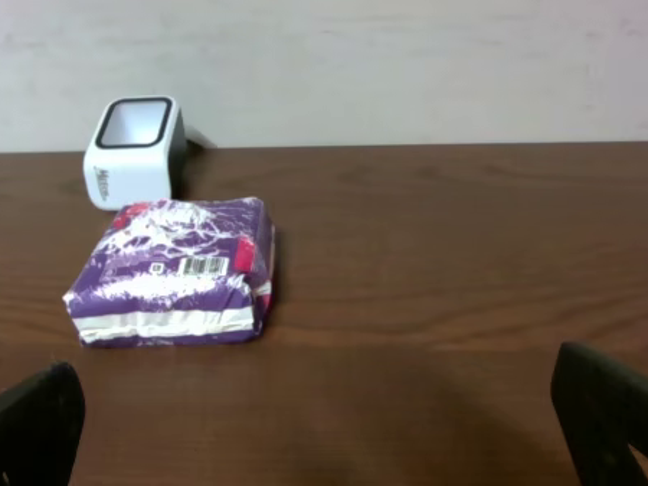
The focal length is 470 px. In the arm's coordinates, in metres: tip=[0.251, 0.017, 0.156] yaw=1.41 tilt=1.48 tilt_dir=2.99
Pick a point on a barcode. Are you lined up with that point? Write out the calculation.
Barcode: pixel (198, 264)
Spot straight below the gripper: below the picture
Gap right in the picture ≈ -0.079 m
Gap up in the picture ≈ 0.191 m
Picture right, in the arm's axes = (cos(yaw), sin(yaw)) = (cos(1.41), sin(1.41)) = (0.160, 0.987)
Picture up, in the arm's axes = (-sin(yaw), cos(yaw)) = (-0.987, 0.160)
Move = gap right × picture right + gap up × picture up = -0.079 × (0.160, 0.987) + 0.191 × (-0.987, 0.160) = (-0.201, -0.047) m
Target = tip + move = (0.251, 0.017) + (-0.201, -0.047) = (0.050, -0.030) m
Length of the move = √((-0.201)² + (-0.047)²) = 0.206 m
Lined up (within 0.02 m)? 0.206 ≥ 0.02, so no
